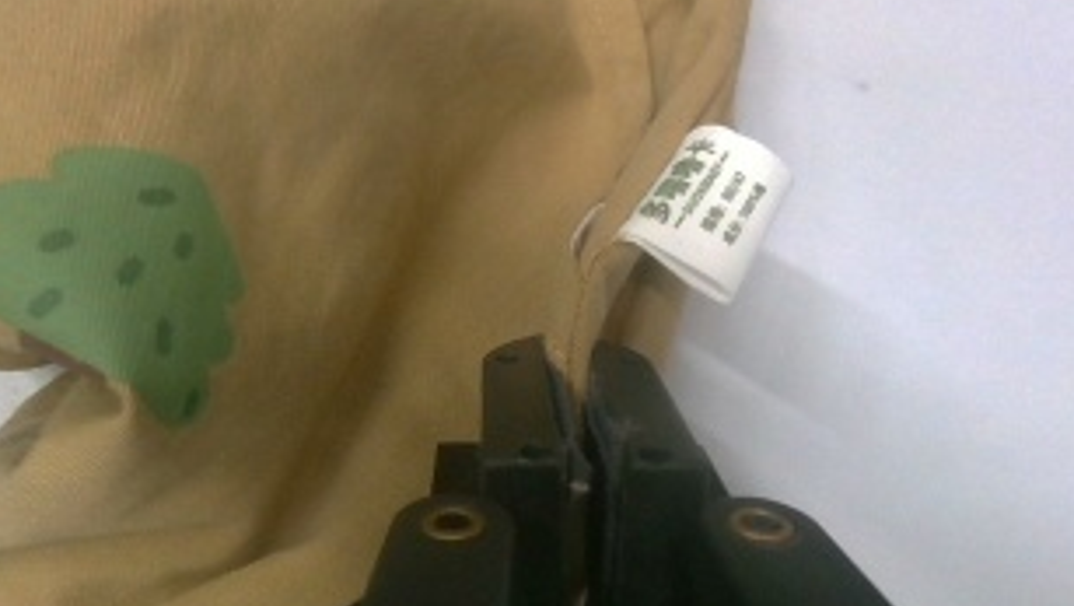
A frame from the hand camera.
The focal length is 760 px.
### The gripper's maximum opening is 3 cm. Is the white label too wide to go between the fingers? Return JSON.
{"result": false}

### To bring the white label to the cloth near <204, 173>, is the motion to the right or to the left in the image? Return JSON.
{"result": "left"}

